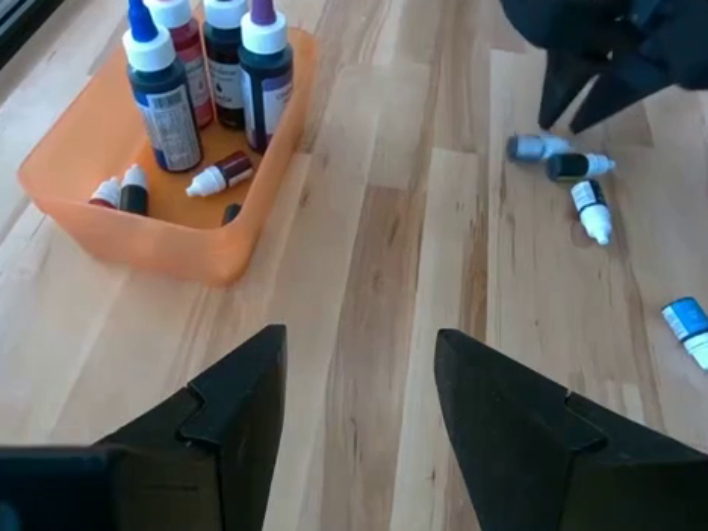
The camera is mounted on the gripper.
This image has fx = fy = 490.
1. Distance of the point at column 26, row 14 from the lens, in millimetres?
~415 mm
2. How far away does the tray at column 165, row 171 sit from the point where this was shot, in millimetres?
~345 mm
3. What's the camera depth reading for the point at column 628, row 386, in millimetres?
~289 mm
